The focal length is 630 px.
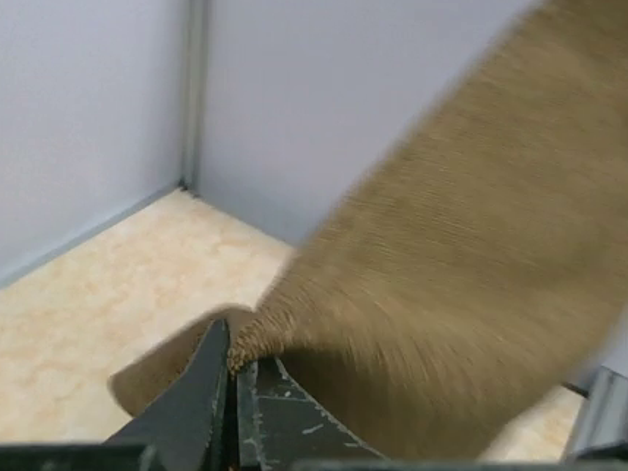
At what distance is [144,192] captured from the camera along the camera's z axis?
1068 millimetres

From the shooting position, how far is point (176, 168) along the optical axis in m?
1.124

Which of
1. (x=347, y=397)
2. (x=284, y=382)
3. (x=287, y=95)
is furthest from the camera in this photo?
(x=287, y=95)

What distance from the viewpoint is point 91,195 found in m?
0.950

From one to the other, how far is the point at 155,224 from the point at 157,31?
0.297 m

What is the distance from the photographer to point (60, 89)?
0.819 m

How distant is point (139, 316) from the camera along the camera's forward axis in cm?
82.7

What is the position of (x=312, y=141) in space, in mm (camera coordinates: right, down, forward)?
(-6, -145, 987)

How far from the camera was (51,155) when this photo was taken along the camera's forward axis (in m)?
0.850

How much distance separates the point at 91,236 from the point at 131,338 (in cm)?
23.3

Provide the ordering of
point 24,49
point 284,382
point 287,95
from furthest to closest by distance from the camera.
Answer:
point 287,95
point 24,49
point 284,382

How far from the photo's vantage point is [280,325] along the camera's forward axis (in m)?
0.139

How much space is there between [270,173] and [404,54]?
309mm

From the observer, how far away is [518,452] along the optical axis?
75.9 cm

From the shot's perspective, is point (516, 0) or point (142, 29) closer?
point (516, 0)

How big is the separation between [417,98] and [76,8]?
1.515 feet

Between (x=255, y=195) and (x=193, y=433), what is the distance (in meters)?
1.025

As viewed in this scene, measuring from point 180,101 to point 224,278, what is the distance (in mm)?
332

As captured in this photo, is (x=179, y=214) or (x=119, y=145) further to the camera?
(x=179, y=214)

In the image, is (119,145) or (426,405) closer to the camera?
(426,405)

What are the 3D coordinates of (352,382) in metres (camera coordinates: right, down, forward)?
(0.009, 0.035, 0.153)

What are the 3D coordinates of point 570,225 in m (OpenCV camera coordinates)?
(0.068, -0.002, 0.179)

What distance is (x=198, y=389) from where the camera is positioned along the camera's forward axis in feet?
0.320
